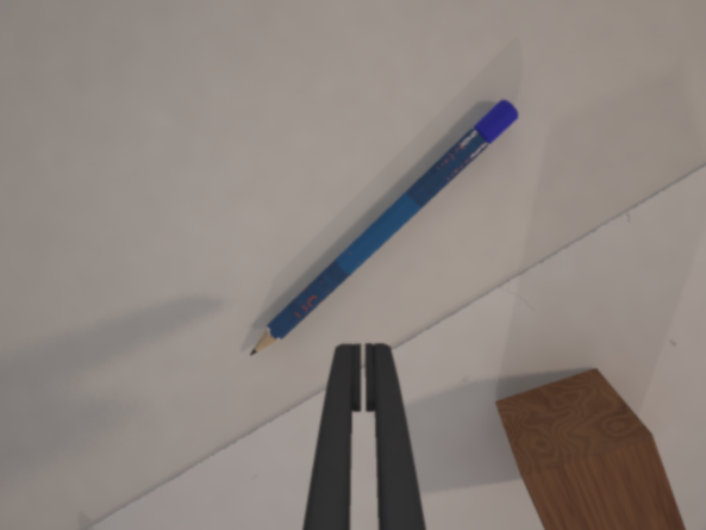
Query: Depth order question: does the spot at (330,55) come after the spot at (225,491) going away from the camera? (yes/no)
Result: no
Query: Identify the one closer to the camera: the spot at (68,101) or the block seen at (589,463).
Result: block seen at (589,463)
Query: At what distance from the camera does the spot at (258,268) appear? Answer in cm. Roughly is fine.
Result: 18
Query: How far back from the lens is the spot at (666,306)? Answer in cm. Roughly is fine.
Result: 17
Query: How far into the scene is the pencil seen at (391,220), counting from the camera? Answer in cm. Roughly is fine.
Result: 16
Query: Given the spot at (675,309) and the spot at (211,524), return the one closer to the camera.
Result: spot at (675,309)
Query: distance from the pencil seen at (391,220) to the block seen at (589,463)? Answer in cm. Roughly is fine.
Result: 11
